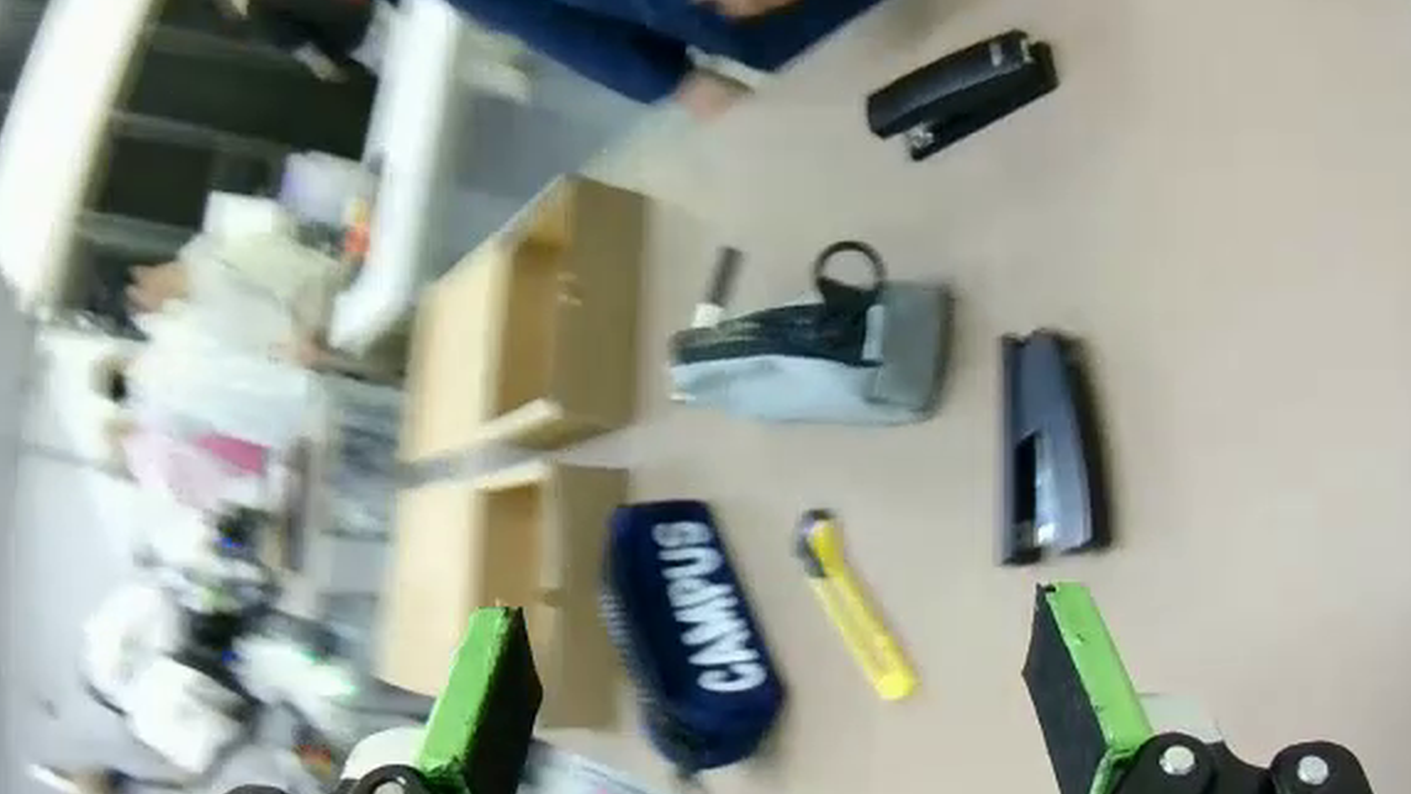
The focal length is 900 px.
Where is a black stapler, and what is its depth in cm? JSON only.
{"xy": [1057, 499], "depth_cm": 43.1}
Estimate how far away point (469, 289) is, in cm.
103.0
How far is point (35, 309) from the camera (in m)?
4.326
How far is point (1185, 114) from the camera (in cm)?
40.9
